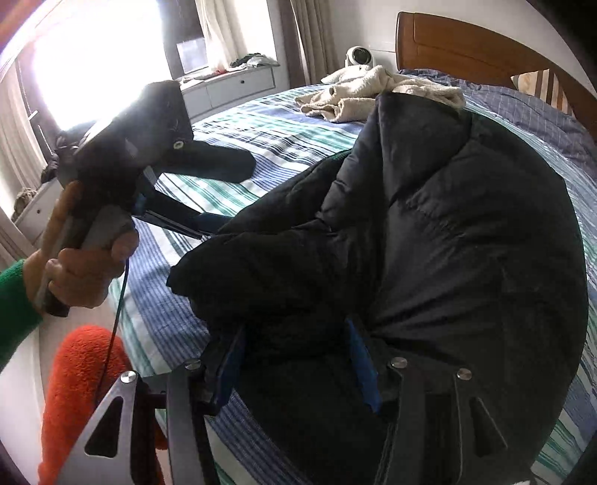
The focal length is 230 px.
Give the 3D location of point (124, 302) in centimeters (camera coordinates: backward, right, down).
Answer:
(-19.4, -18.2, 4.8)

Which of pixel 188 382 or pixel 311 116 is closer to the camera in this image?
pixel 188 382

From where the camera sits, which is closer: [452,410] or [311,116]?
[452,410]

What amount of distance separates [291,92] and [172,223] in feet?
2.456

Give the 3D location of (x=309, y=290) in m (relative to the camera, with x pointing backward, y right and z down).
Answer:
(-0.122, 0.008, 0.017)

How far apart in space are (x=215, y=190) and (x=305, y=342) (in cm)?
27.1

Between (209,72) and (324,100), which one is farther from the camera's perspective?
(209,72)

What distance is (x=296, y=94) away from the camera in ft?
2.105

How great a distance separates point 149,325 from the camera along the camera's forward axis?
17.5 centimetres

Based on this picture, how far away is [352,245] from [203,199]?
0.245 meters

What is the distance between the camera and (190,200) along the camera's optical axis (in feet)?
0.991

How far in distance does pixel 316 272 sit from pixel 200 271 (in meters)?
0.061

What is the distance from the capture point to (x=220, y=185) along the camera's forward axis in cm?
31.8

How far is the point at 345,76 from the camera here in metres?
0.721

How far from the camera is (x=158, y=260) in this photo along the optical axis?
0.228 m

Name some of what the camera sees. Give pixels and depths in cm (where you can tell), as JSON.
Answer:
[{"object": "wooden headboard", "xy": [466, 49]}, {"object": "striped bed", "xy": [261, 138], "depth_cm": 40.9}, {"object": "white dresser", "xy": [231, 86], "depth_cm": 136.3}, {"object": "cream garment", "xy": [365, 93], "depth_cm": 49.0}, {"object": "striped pillow", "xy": [544, 88]}, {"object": "black puffer jacket", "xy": [447, 231]}]

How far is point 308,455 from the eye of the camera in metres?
0.085

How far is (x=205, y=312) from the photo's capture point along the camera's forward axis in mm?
112
